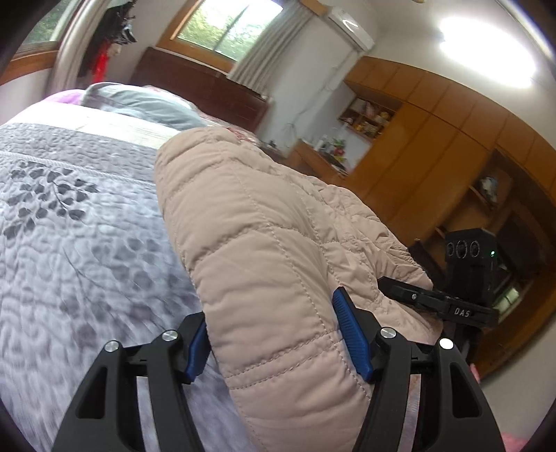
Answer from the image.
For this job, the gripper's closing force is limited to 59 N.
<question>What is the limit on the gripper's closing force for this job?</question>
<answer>59 N</answer>
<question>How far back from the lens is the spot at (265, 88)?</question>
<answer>2.18 meters</answer>
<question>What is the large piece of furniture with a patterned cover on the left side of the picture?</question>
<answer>A bed</answer>
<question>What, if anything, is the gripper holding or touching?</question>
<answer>The gripper is holding a beige, puffy quilted garment.</answer>
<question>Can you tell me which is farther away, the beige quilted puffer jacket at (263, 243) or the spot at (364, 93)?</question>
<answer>the spot at (364, 93)</answer>
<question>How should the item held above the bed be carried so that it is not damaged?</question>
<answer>Grip it gently and keep its fabric clear of anything that could snag or tear it.</answer>
